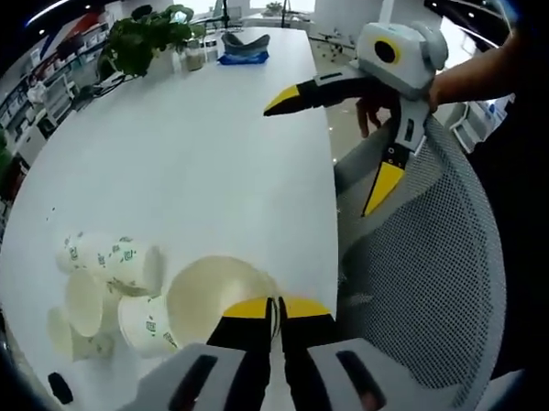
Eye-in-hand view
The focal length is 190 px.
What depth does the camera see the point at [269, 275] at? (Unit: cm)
21.7 centimeters
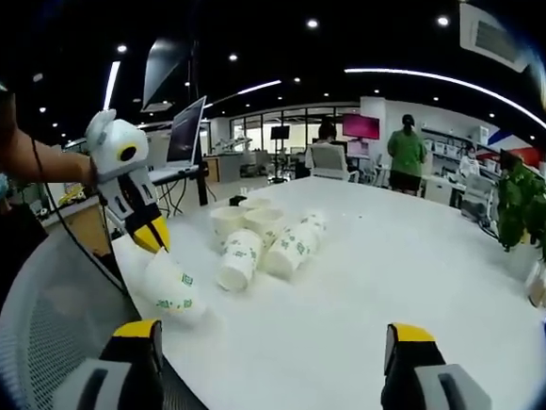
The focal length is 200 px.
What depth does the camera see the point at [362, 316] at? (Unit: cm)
20.1 centimeters
